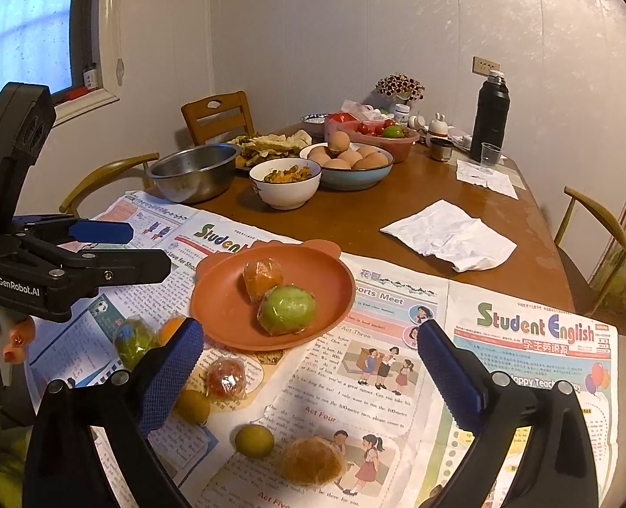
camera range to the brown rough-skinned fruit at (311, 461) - 125mm
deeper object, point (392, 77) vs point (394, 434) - point (392, 77)
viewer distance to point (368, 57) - 895mm
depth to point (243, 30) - 966mm
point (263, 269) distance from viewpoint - 253mm
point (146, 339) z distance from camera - 189mm
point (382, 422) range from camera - 170mm
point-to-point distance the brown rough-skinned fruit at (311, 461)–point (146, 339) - 165mm
